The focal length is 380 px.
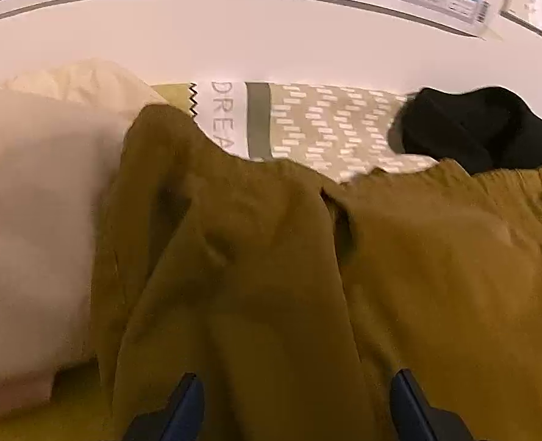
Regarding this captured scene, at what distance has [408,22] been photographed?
339 mm

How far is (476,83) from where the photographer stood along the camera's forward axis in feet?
1.34

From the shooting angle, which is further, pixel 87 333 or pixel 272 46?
pixel 272 46

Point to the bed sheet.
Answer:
(330, 121)

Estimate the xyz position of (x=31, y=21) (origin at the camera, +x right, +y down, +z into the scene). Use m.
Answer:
(-0.200, -0.177, 0.235)

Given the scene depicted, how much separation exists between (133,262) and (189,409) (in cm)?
6.4

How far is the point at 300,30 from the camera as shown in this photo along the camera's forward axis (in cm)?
32.4

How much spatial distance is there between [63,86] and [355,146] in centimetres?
26.8

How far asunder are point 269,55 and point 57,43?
0.19 meters

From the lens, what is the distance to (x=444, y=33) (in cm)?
35.6

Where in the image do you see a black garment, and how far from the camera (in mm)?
[477,126], 361 mm

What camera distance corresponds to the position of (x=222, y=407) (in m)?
0.11

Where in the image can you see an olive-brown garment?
(416, 280)

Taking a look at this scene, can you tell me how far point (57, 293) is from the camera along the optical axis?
0.13 metres

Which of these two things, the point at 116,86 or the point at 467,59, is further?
the point at 467,59

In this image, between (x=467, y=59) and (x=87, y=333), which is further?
(x=467, y=59)

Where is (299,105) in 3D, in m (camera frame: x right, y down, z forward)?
(0.027, -0.113, 0.355)

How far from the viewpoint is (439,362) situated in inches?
4.73

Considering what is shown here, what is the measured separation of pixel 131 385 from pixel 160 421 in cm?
3.3

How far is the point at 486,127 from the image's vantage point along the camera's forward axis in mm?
359
